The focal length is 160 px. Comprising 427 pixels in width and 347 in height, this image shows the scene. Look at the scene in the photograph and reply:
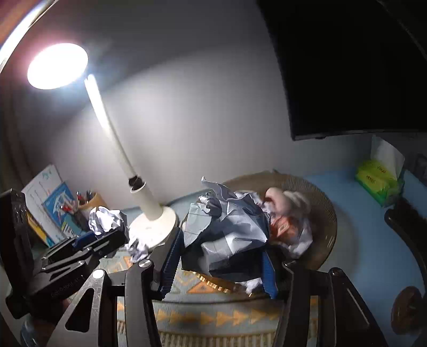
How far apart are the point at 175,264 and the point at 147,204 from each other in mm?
340

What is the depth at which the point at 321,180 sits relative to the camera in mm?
389

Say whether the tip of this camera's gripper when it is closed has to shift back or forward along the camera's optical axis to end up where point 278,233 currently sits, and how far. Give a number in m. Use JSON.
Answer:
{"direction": "forward", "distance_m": 0.119}

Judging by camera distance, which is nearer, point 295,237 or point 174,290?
point 295,237

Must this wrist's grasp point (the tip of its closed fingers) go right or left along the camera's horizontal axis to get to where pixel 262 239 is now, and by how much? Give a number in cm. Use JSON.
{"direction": "right", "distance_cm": 2.9}

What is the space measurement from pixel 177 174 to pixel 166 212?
109 mm

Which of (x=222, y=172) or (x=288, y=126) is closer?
(x=288, y=126)

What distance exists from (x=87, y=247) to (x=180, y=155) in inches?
12.84

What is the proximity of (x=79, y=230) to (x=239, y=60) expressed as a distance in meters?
0.795

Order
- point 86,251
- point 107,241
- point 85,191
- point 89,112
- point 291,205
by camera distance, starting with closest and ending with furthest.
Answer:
point 86,251 → point 107,241 → point 291,205 → point 89,112 → point 85,191

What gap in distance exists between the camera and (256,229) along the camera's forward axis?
102 mm

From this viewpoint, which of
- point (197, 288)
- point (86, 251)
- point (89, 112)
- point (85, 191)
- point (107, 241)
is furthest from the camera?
point (85, 191)

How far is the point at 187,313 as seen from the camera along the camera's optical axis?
0.695 feet

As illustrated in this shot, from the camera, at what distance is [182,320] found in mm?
202

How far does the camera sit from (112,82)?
29.3cm

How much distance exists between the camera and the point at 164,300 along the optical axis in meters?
0.241

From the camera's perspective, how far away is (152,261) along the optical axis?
0.078 meters

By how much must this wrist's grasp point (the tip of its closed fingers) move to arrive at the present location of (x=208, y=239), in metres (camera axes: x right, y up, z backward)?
(-0.006, 0.002, 0.021)

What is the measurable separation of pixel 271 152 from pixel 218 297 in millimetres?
343

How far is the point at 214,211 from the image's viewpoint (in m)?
0.115

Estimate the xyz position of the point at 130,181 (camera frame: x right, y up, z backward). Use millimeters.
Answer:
(-208, 18, -368)

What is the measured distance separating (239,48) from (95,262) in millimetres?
429

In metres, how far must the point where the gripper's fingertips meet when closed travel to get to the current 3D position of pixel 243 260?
0.034

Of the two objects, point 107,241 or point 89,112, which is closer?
point 107,241

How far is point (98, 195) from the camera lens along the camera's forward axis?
0.458 meters

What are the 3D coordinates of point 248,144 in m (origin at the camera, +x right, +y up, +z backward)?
(0.080, 0.107, -0.384)

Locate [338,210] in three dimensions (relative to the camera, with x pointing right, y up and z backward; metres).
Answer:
(0.279, -0.047, -0.293)
